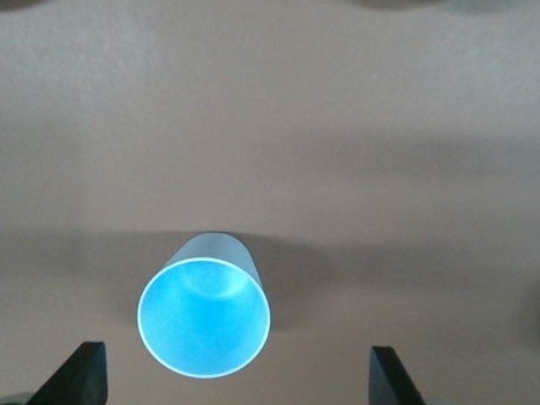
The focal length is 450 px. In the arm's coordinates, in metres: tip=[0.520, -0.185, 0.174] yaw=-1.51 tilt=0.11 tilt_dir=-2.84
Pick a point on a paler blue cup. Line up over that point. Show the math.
Paler blue cup: pixel (202, 310)
Where the gripper would land: (244, 267)
Error right in the picture: about -0.033 m
Error up in the picture: about -0.050 m
Picture right, in the arm's axes = (cos(yaw), sin(yaw)) = (cos(-1.51), sin(-1.51)) = (0.061, -0.998)
Picture up, in the arm's axes = (-sin(yaw), cos(yaw)) = (0.998, 0.061)
Move = error right * picture right + error up * picture up = -0.033 * (0.061, -0.998) + (-0.050) * (0.998, 0.061) = (-0.052, 0.030) m
New position = tip + move = (0.520, -0.185) + (-0.052, 0.030) = (0.468, -0.155) m
Distance to move = sqrt((-0.052)^2 + 0.030^2) = 0.060 m
Lined up already (within 0.02 m)? 0.060 >= 0.02, so no
